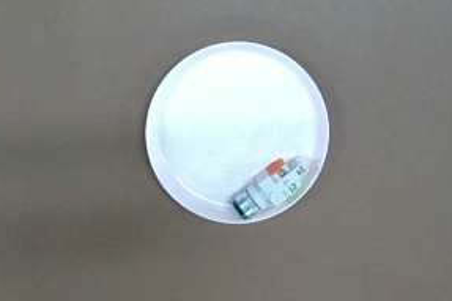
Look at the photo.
1. How wide is the white plate at (237, 107), so I know how far to open the claw?
[1] 3.9 inches
[2] 7.3 inches
2
2. Say the depth of the white plate at (237, 107).
[1] 24.6 inches
[2] 35.0 inches
[3] 17.2 inches
1
